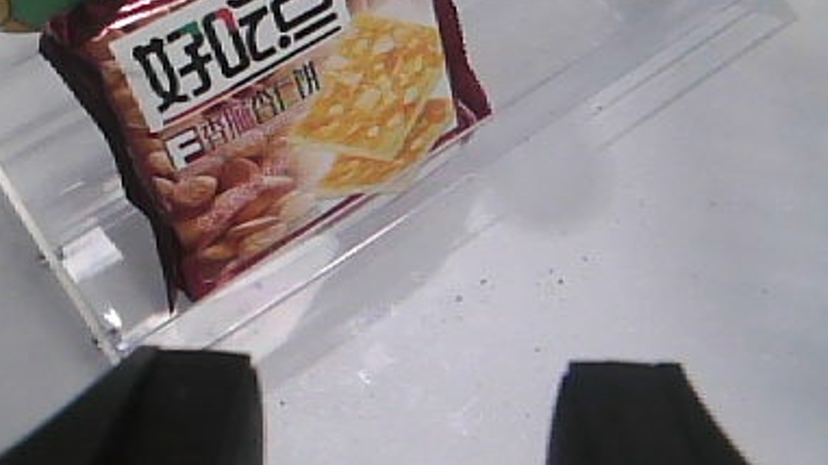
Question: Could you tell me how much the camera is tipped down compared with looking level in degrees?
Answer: 57

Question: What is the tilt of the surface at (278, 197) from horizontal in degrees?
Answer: 73

